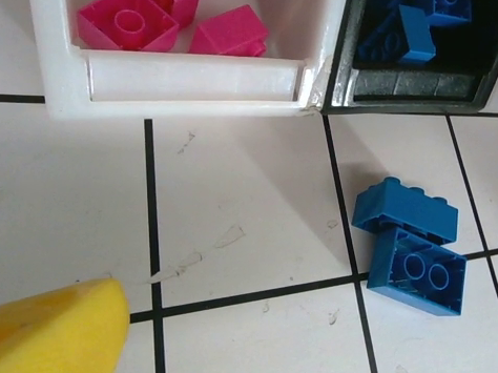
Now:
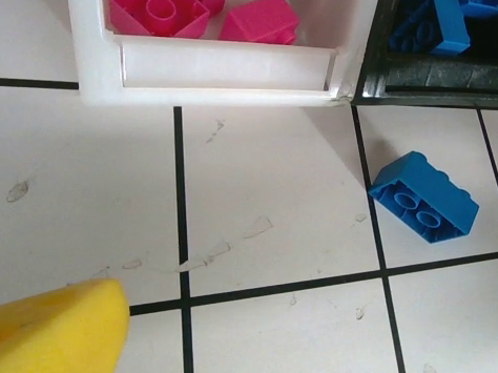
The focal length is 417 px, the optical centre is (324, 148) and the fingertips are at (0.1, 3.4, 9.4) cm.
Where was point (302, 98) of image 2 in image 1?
[272, 108]
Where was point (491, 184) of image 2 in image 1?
[460, 188]
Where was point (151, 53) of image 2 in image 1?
[119, 67]
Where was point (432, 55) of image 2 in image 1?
[399, 64]
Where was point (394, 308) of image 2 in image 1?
[366, 312]
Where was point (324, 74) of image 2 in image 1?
[292, 84]
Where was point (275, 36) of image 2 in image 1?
[245, 48]
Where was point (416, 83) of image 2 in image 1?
[384, 92]
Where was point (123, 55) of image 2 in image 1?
[90, 69]
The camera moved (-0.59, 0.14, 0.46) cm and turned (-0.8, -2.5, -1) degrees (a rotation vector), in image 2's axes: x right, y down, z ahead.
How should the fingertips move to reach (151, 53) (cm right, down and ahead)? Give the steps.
In image 1: (119, 67)
Lens distortion: small
Without the rotation = (119, 67) rotated by (0.8, 2.5, 1) degrees = (142, 59)
Parallax in x = 142 - 151 = -9 px, too small to triangulate
Depth ≈ 16.2 cm
Right of the camera = (x - centre x) · depth / focal length = (151 - 324) · 16.2 / 417 = -6.7 cm
Down from the camera = (y - centre y) · depth / focal length = (53 - 148) · 16.2 / 417 = -3.7 cm
From the fingertips = (right, down, depth) - fingertips = (-6.7, -3.7, 16.2) - (0.1, 3.4, 9.4) = (-6.8, -7.1, 6.8) cm
Between the fingers? no
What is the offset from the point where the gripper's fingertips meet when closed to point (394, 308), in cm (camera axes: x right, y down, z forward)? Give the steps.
In image 1: (366, 312)
Lens distortion: small
Without the rotation = (366, 312) rotated by (0.8, 2.5, 1) degrees = (381, 307)
Parallax in x = 381 - 394 = -13 px
Pixels from centre = 381 - 324 = 57 px
Depth = (focal length · move right - pixels from centre · move ahead) / parallax = (417 · (-0.59) - 57 · 0.46) / (-13) = (-246.03 - 26.22) / (-13) = -272.25 / (-13) = 20.9 cm
Right of the camera = (x - centre x) · depth / focal length = (394 - 324) · 20.9 / 417 = 3.5 cm
Down from the camera = (y - centre y) · depth / focal length = (308 - 148) · 20.9 / 417 = 8.0 cm
From the fingertips = (right, down, depth) - fingertips = (3.5, 8.0, 20.9) - (0.1, 3.4, 9.4) = (3.4, 4.6, 11.5) cm
Between the fingers? no
